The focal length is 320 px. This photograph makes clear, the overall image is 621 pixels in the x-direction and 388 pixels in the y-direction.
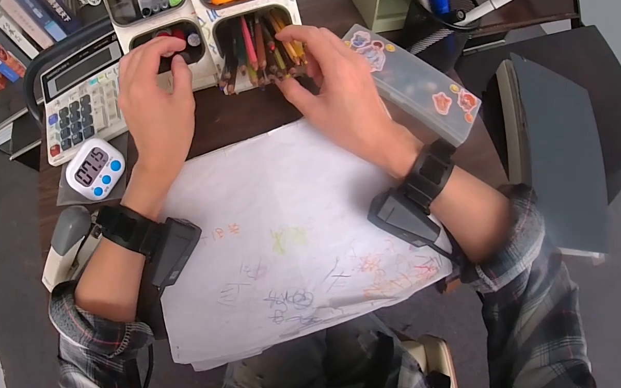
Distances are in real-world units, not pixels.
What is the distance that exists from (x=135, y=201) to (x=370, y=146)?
21.9 cm

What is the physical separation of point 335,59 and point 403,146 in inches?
3.78

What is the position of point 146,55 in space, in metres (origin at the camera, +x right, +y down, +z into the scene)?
(-0.145, -0.127, 0.241)

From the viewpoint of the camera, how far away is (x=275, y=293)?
288 mm

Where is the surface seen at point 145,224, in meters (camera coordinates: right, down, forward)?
(-0.152, 0.032, 0.267)

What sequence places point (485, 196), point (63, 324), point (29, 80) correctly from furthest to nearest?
point (29, 80) > point (485, 196) > point (63, 324)

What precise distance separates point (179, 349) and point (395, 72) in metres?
0.384

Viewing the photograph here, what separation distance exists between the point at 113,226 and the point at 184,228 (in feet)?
0.225

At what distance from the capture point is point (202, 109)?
0.329 m

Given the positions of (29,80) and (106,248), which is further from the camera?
(29,80)

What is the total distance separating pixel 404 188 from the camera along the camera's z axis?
11.16 inches

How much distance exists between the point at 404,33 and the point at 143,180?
0.343m

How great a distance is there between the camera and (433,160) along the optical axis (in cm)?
26.7

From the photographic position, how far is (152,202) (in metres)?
0.271

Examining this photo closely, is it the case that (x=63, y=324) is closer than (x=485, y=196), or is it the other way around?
(x=63, y=324)

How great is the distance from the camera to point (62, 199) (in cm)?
30.6

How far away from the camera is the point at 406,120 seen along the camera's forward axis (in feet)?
1.139

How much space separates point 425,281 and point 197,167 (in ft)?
0.855

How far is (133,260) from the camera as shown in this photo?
0.262m

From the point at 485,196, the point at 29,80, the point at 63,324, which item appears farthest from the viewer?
the point at 29,80

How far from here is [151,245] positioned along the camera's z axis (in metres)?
0.267

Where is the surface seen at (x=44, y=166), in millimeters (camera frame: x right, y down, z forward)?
(-356, -31, 316)

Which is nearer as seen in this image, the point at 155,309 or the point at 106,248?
the point at 106,248
